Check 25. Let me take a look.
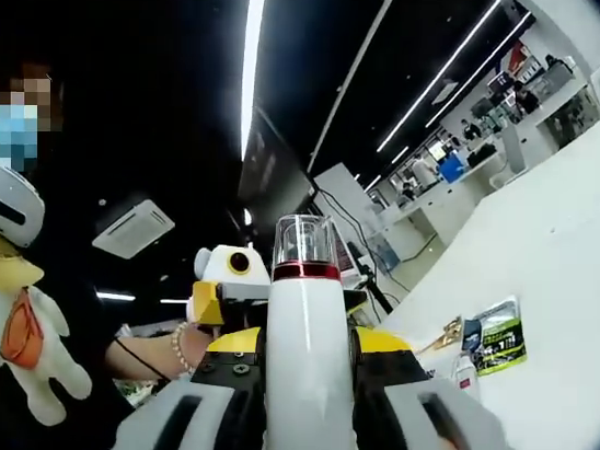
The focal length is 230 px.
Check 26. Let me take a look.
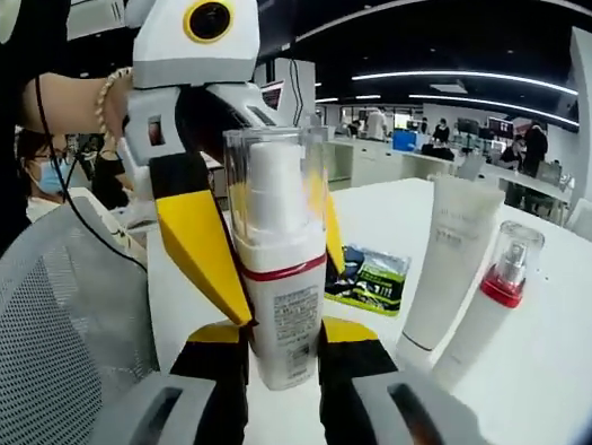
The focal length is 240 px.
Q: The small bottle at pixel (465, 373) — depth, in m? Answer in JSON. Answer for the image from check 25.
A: {"result_m": 0.20}
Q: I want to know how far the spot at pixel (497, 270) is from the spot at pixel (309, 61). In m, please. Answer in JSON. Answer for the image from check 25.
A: {"result_m": 2.73}
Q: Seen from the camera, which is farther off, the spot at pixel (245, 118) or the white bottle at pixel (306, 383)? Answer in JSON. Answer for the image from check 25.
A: {"result": "spot at pixel (245, 118)"}
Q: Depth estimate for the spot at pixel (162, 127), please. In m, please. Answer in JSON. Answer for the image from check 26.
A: {"result_m": 0.09}
